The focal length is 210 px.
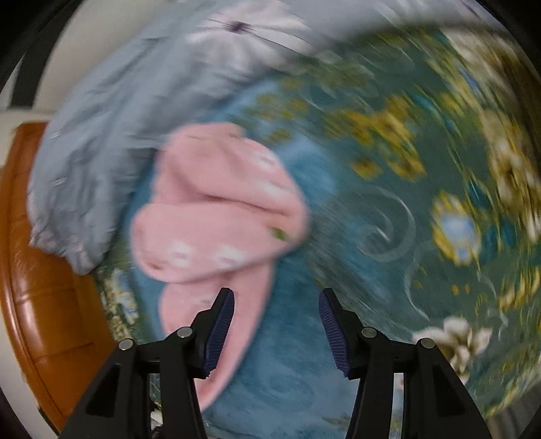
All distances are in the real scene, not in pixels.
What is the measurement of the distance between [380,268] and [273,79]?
0.321 metres

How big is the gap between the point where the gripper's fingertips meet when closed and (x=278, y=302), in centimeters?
17.6

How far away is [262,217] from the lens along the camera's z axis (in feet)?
0.862

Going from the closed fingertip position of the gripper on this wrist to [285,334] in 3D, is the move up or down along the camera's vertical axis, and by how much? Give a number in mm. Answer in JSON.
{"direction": "down", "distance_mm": 115}

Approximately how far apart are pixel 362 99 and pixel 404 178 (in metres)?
0.118

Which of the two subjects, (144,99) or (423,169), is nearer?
(423,169)

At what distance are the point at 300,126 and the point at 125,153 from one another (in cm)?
38.0

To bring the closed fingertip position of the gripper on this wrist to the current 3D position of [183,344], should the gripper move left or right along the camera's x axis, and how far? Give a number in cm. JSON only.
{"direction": "left", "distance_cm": 3.6}

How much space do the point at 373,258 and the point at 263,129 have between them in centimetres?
23.8

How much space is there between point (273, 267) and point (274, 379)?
212mm

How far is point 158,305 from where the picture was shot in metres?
0.456

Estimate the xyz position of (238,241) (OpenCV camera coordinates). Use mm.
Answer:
(-44, 8, 264)

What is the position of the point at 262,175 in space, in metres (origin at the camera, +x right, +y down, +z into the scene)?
(-0.014, -0.075, 0.257)

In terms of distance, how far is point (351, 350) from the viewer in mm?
67

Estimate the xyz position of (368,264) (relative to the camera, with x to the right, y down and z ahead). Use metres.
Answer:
(0.115, 0.035, 0.234)

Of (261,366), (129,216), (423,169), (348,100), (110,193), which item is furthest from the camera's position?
(129,216)

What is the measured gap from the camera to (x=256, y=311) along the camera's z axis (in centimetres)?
28.8

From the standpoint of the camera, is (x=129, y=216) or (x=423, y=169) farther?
(x=129, y=216)

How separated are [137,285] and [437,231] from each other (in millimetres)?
679

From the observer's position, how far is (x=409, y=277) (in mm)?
209

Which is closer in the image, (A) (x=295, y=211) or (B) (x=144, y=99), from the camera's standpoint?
(A) (x=295, y=211)

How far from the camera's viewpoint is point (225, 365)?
30.0 cm

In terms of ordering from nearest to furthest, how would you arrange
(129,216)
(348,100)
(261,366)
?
(348,100)
(261,366)
(129,216)

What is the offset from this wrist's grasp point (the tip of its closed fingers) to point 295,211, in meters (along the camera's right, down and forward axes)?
(0.026, -0.065, 0.127)

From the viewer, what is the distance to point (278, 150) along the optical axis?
0.913ft

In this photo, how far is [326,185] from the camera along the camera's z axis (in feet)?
0.827

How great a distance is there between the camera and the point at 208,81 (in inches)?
10.98
